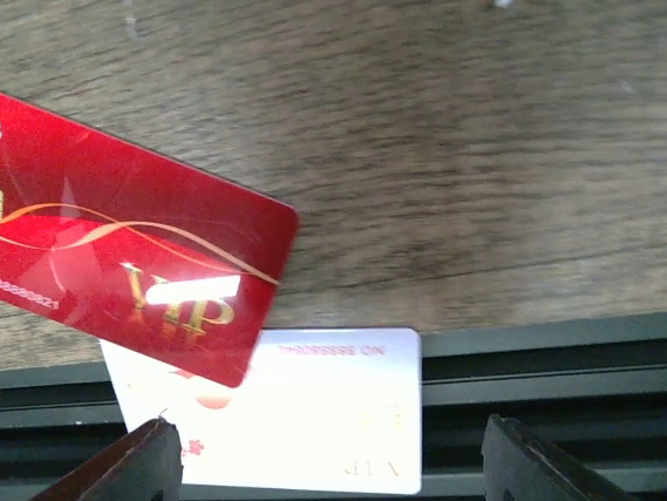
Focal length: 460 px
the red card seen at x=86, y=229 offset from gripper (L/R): 6.0 cm to the left
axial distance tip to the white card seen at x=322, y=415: 2.6 cm
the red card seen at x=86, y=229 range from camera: 11.0 cm
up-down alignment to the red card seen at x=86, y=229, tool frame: 3.6 cm up
